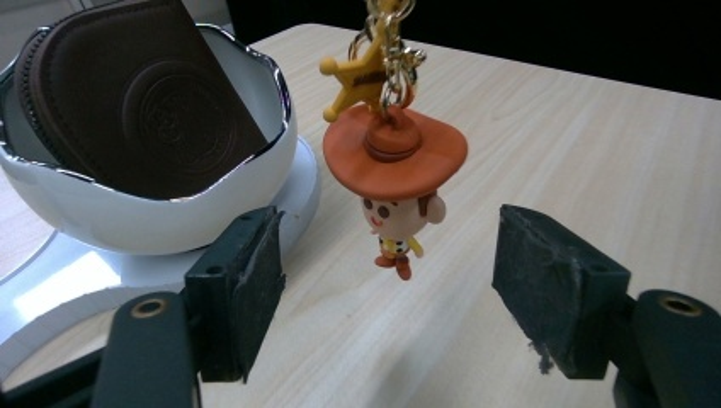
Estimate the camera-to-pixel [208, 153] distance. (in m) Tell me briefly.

Its depth is about 0.176 meters.

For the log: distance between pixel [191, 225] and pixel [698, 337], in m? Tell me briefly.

About 0.161 meters, straight-line.

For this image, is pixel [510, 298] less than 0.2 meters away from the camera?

Yes

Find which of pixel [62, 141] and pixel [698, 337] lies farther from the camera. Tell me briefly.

Pixel [62, 141] is further away.

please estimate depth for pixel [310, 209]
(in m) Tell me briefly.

It's roughly 0.233 meters from the lens.

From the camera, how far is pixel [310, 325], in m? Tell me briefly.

About 0.184 meters.

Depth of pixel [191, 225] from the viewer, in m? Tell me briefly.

About 0.158 meters from the camera.

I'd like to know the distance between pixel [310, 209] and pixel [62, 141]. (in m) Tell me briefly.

Around 0.128 meters, point to point.

